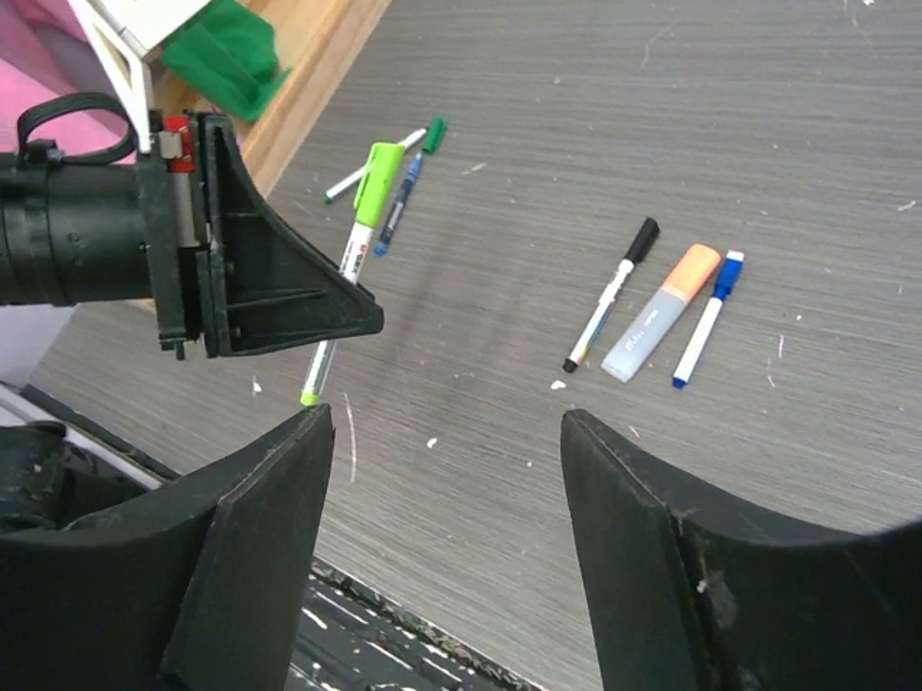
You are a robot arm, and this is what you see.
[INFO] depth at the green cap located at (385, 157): 263 mm.
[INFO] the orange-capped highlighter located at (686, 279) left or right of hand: Right.
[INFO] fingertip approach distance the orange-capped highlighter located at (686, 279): 218 mm.
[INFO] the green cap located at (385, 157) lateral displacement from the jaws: Left by 30 mm.
